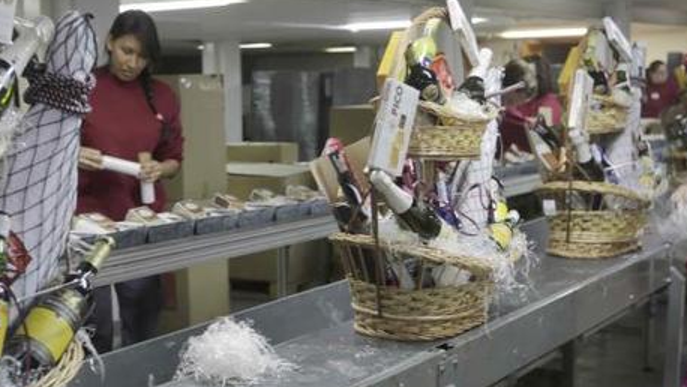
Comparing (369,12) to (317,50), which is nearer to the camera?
(369,12)

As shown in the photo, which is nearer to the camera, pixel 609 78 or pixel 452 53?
pixel 609 78

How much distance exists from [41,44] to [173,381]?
737 mm

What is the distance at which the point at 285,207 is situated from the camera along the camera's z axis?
148 inches

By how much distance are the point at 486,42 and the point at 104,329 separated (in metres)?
12.0

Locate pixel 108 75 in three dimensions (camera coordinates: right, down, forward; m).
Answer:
(-0.79, -0.40, 3.27)

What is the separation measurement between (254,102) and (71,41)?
9441 millimetres

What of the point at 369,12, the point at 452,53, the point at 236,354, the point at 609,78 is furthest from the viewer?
the point at 369,12

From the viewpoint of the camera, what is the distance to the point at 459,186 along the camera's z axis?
2.15 metres

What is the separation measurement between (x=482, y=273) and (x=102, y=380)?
2.47 feet

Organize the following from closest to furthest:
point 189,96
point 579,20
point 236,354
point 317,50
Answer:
point 236,354
point 189,96
point 579,20
point 317,50

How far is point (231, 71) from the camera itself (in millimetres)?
12868

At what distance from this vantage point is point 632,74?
3175mm

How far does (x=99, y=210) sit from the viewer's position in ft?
10.7

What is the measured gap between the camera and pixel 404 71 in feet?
6.55

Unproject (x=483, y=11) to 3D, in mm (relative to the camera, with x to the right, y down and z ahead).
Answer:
(1350, -1778, 10028)

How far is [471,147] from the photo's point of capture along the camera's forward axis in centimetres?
204

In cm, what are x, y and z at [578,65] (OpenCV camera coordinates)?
(67, -37, 298)

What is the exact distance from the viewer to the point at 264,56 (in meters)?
16.7

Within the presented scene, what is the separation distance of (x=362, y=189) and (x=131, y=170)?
1.46m

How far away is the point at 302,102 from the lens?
33.6ft

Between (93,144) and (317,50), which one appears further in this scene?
(317,50)

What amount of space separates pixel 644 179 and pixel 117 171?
5.44ft
